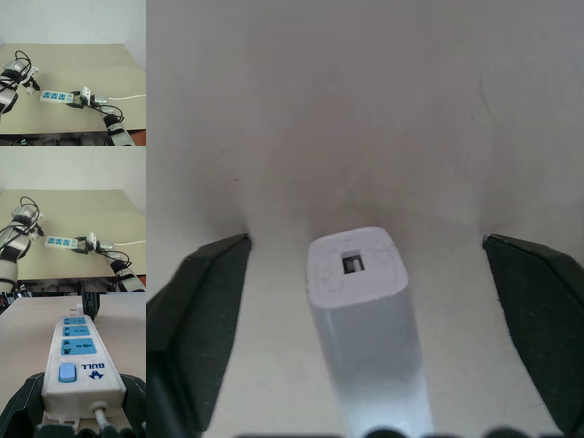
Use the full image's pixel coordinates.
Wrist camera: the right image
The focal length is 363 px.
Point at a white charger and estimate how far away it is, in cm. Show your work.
Pixel: (358, 297)
Edges: (320, 344), (416, 328)
Size in pixels = sqrt((416 - 320)**2 + (344 - 328)**2) = 97 px
Actual size ~ 2.3 cm
Depth = focal length * actual size / size in pixels = 363 * 2.3 / 97 = 8.6 cm
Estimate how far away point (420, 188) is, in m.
0.101
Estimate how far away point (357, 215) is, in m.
0.102
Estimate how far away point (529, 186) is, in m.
0.103
